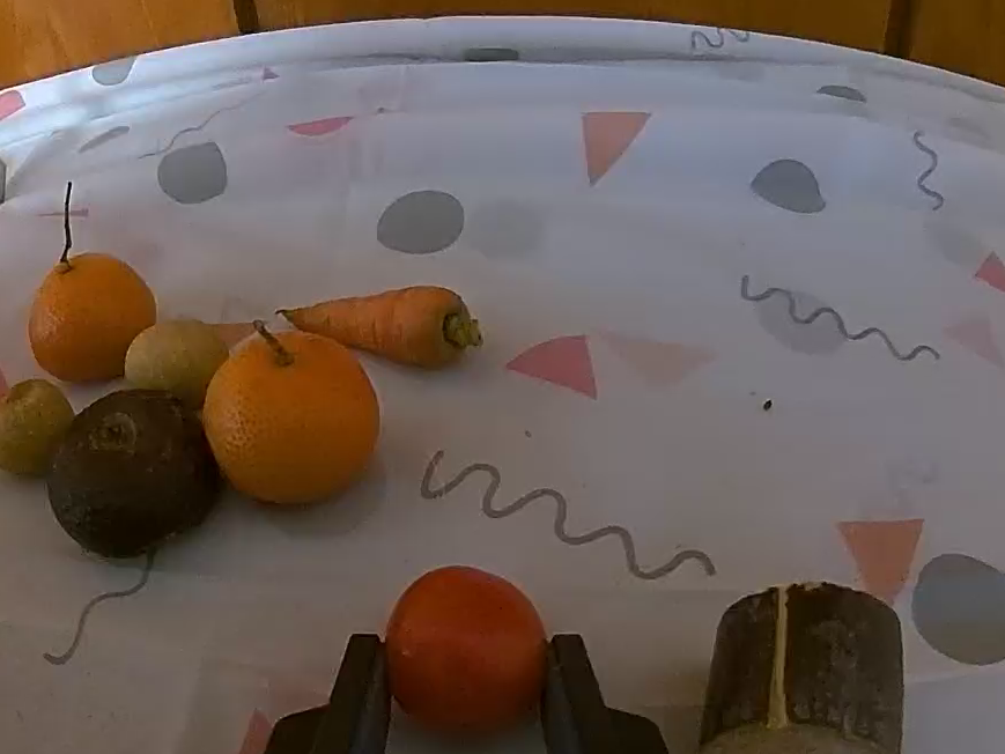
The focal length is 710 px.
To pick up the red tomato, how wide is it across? A grasp on the red tomato requires a jaw opening of about 2.6 centimetres.
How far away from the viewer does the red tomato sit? From the viewpoint of this photo, the red tomato is 11.1 centimetres away.
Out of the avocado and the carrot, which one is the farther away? Seen from the camera, of the avocado and the carrot the further one is the carrot.
